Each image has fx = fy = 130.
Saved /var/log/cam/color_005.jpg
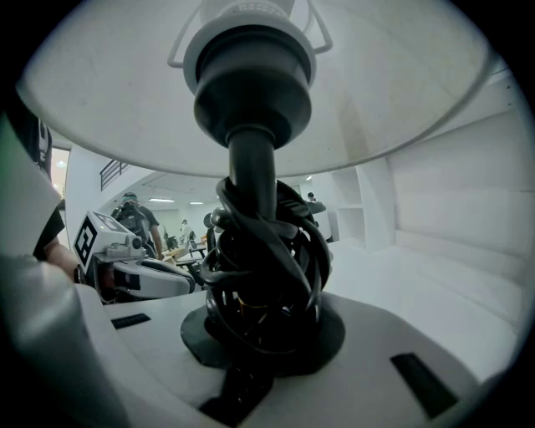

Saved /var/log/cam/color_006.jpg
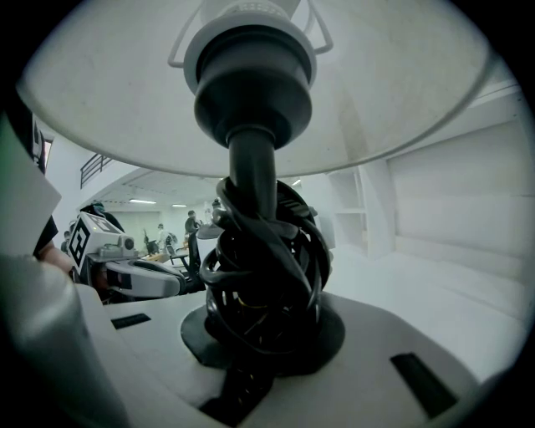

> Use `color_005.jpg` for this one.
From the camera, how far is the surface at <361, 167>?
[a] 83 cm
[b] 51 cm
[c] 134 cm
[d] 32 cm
b
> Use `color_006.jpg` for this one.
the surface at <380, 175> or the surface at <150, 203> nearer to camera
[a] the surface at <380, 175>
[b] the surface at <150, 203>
a
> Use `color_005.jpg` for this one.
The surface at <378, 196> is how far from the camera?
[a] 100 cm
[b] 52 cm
b
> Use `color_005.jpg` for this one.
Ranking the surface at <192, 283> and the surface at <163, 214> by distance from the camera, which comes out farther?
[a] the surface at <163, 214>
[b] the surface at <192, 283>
a
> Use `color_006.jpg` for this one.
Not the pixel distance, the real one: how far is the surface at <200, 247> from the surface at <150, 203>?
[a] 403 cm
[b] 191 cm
a
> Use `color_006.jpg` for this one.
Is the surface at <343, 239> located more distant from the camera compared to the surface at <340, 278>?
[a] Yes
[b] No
a
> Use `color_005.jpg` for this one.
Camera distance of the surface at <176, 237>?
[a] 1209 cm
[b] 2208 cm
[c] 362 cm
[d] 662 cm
c
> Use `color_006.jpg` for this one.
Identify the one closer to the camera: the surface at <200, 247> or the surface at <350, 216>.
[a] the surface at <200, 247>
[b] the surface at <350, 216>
b
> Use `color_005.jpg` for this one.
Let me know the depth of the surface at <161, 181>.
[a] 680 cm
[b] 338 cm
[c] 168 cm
b
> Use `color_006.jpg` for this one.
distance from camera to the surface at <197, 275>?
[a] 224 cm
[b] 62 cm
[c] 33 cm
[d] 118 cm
d
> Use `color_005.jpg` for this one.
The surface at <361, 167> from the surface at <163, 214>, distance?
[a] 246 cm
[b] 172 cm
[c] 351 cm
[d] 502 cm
d
